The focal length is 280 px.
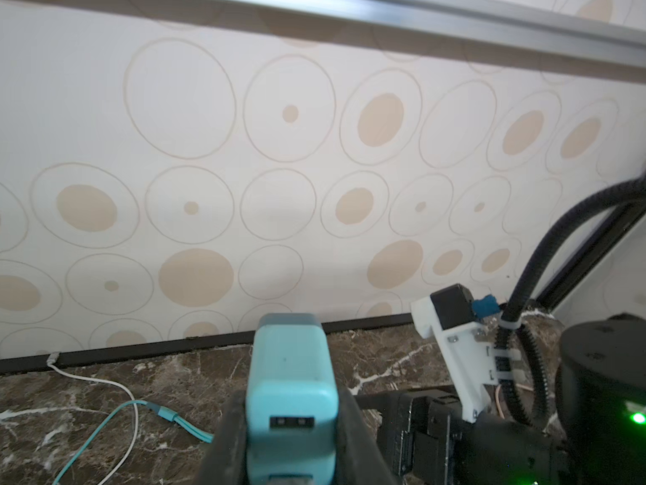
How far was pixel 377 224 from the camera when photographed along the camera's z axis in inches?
17.77

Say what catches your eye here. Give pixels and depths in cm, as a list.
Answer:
- plug (289, 377): 7.9 cm

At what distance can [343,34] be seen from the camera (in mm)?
284

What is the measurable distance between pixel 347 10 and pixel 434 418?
11.84 inches

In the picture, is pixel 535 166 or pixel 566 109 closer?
pixel 566 109

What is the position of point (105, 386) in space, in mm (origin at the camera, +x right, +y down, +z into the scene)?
(-290, 179, 340)

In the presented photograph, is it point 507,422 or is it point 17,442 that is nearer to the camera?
point 507,422

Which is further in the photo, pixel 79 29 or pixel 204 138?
pixel 204 138

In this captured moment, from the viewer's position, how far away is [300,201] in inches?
15.06

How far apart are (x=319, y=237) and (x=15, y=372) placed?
0.459 metres

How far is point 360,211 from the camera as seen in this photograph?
42.6 centimetres

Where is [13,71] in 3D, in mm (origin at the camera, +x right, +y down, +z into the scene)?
(-261, -135, 209)

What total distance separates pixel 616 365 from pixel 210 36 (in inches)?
13.45

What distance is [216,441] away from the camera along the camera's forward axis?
0.067m

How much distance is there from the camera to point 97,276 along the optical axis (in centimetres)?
33.9

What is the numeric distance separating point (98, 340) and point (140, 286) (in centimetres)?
11.7

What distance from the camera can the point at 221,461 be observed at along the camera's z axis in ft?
0.202

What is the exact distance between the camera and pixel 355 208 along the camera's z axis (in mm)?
420
